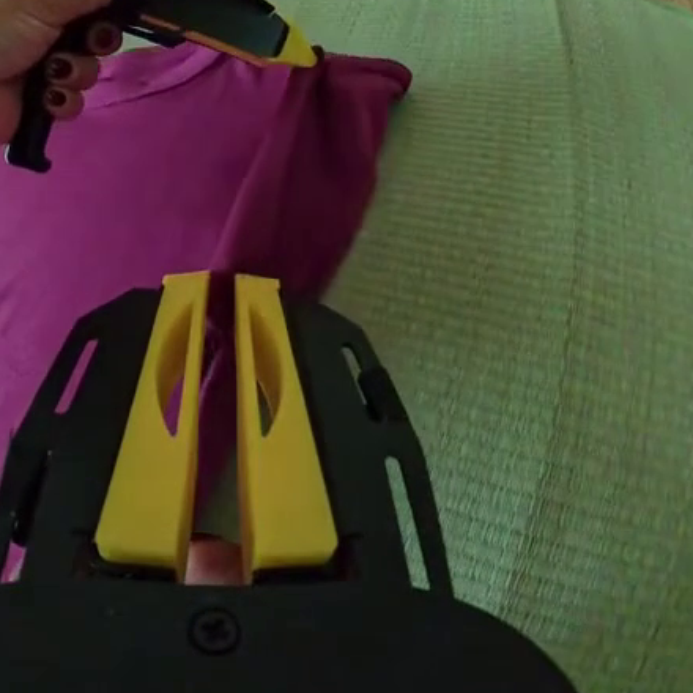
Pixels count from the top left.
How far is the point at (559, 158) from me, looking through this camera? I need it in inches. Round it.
About 11 inches

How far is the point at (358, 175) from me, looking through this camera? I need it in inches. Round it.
About 11 inches

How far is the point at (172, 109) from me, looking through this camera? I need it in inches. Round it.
About 14 inches

